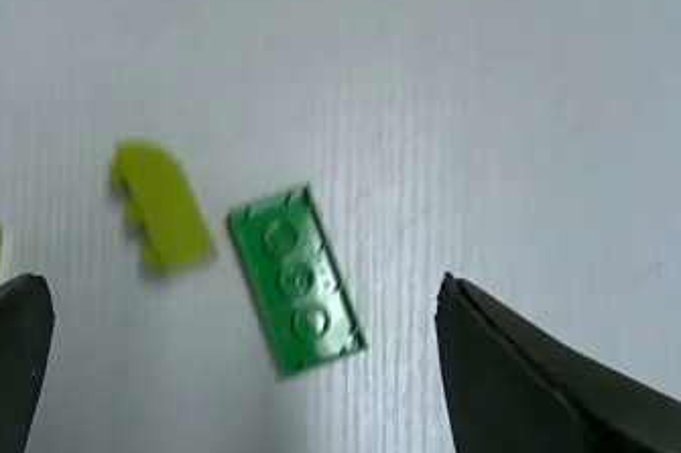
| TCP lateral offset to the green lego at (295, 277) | 0.5 inches right |
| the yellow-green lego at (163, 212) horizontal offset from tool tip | 1.3 inches left |
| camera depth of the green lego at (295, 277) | 11.5 inches |
